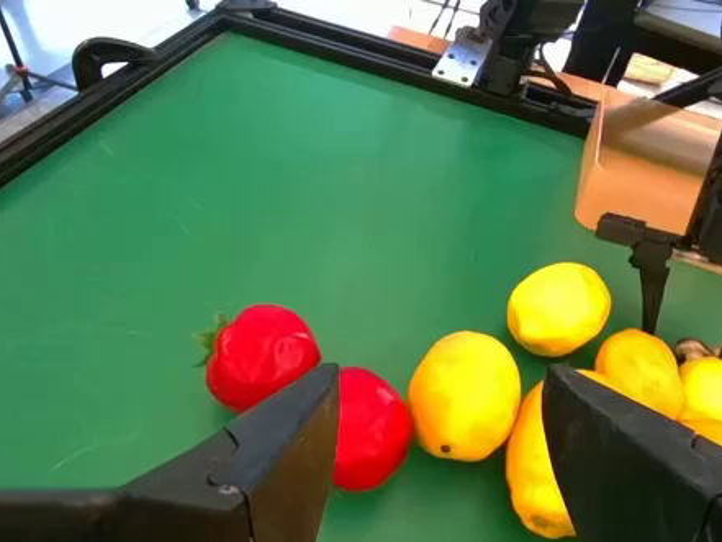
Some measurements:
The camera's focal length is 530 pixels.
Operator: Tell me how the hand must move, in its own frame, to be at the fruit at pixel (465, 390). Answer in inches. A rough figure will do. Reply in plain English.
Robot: Go 1 inch right, 4 inches down and 6 inches forward.
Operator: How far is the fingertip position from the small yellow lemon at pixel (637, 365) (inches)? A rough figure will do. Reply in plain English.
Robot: About 11 inches straight-line.
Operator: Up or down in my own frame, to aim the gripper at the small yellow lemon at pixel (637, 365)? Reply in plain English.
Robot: Move the gripper down.
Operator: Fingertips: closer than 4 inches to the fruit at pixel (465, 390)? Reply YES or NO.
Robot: NO
